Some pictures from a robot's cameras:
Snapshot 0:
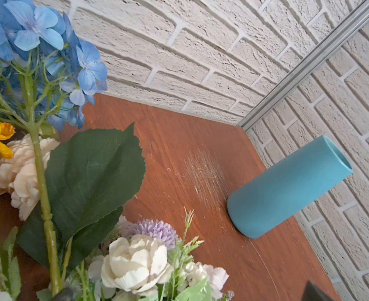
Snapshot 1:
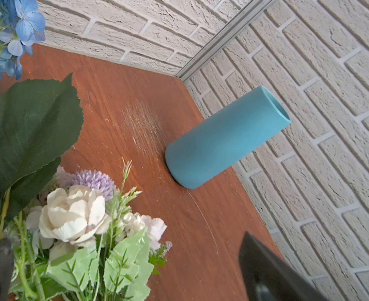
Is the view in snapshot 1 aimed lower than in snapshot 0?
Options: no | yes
yes
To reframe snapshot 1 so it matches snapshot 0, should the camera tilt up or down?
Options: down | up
up
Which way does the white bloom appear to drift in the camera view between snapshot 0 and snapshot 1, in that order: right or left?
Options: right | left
left
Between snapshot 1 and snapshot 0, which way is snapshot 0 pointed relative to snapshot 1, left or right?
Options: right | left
left
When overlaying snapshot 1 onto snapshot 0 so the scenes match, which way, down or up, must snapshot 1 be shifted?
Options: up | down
down
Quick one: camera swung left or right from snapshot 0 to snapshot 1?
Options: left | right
right
